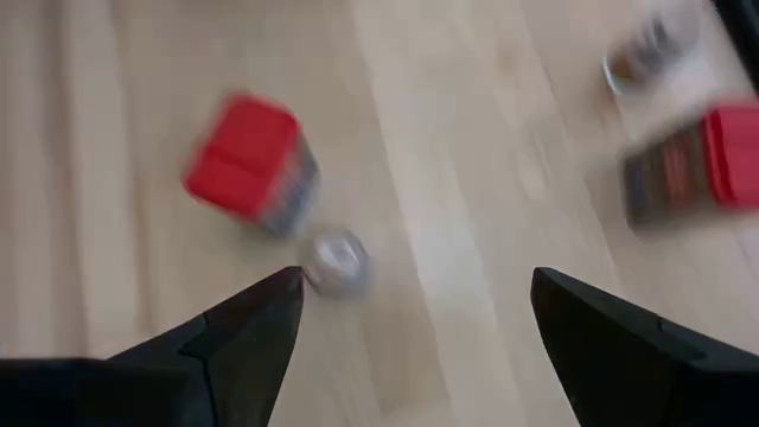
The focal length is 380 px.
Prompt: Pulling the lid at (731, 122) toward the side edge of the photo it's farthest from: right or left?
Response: Left

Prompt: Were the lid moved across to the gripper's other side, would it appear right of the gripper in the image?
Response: No

